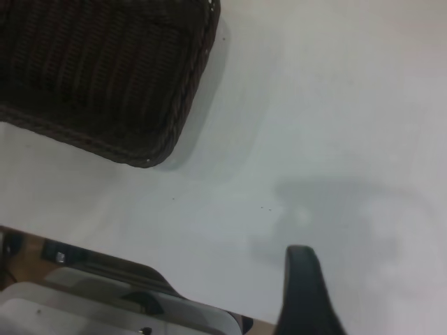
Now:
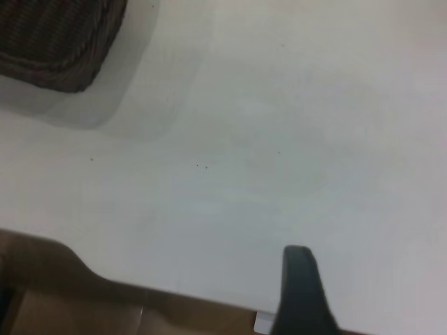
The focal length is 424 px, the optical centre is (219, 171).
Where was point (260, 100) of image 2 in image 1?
[326, 143]
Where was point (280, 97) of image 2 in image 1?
[346, 140]
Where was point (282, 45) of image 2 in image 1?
[353, 82]
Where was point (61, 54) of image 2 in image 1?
[144, 101]
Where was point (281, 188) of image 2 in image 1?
[338, 231]
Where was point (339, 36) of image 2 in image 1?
[415, 70]
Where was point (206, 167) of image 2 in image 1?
[272, 209]
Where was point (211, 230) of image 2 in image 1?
[274, 266]
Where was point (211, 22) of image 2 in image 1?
[283, 57]
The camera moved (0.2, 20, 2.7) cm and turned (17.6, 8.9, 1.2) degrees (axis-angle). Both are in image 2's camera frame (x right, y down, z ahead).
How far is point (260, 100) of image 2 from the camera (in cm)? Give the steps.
In image 1: (326, 143)
Lens distortion: small
Corrected for the turn = (326, 143) rotated by (-17.6, -8.9, -1.2) degrees = (260, 273)
Parallax in y = 273 - 100 = 173 px
Pixels from centre = 273 - 171 = 102 px
Depth = (focal length * move down - pixels from centre * move ahead) / parallax = (424 * 20 - 102 * 2.7) / 173 = (8480 - 275.4) / 173 = 8204.6 / 173 = 47.4 cm
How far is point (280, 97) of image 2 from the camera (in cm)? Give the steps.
In image 1: (346, 140)
Lens distortion: small
Corrected for the turn = (346, 140) rotated by (-17.6, -8.9, -1.2) degrees = (279, 269)
Parallax in y = 269 - 97 = 172 px
Pixels from centre = 269 - 171 = 98 px
Depth = (focal length * move down - pixels from centre * move ahead) / parallax = (424 * 20 - 98 * 2.7) / 172 = (8480 - 264.6) / 172 = 8215.4 / 172 = 47.8 cm
